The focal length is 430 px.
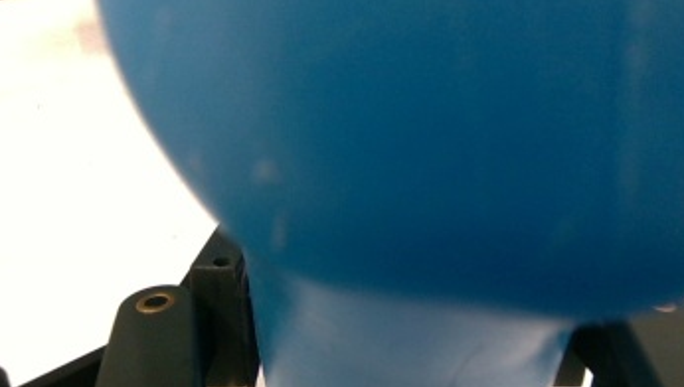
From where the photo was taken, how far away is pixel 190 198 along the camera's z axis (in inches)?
8.90

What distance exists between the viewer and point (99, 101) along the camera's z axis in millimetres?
306

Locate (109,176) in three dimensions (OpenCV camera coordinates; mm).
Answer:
(-132, -10, 243)

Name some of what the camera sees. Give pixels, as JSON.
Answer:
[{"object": "bottle", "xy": [433, 133]}]

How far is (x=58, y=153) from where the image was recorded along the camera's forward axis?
264 mm

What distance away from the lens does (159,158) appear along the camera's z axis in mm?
252

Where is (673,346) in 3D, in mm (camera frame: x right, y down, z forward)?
(47, 22, 61)

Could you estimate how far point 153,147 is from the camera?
26.2cm

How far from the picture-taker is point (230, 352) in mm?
83

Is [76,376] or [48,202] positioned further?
[48,202]

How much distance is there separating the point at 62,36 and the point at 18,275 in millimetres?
297

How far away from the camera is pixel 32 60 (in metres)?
0.363

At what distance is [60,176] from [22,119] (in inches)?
3.36

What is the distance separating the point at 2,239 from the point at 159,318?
0.199 m

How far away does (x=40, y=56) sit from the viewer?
36.9cm

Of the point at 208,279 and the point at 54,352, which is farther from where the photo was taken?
the point at 54,352

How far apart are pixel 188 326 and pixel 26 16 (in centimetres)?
51.9
